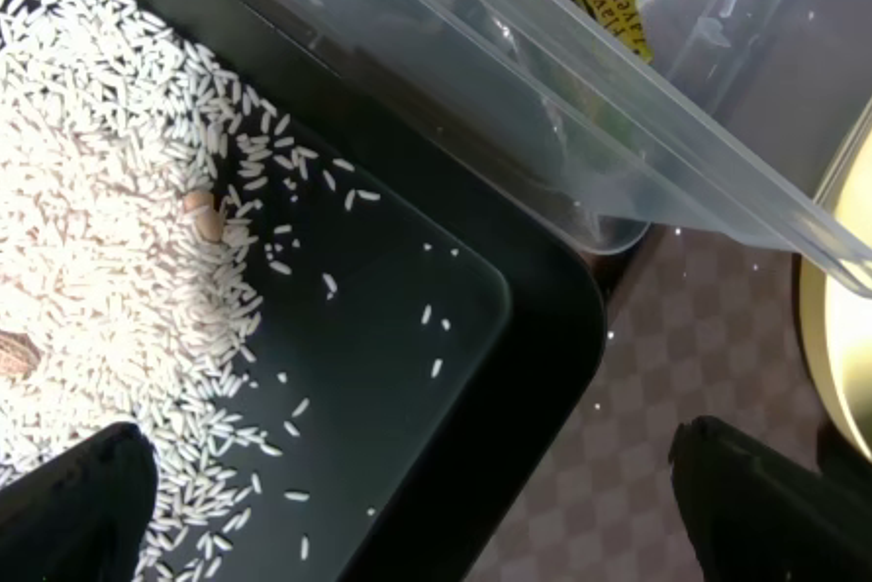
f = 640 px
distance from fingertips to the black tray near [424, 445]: 0.115 meters
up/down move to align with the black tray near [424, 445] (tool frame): 0.080 meters down
